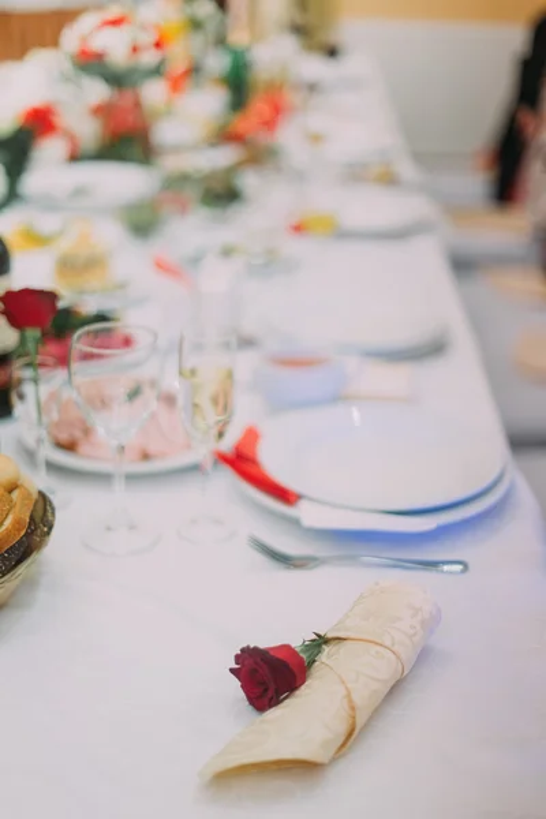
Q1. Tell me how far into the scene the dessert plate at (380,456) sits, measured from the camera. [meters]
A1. 1.60 meters

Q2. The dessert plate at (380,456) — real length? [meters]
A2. 0.24 meters

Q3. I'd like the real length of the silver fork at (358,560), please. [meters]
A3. 0.19 meters

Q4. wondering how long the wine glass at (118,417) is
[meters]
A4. 0.21 meters

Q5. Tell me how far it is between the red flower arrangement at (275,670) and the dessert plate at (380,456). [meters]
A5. 0.46 meters

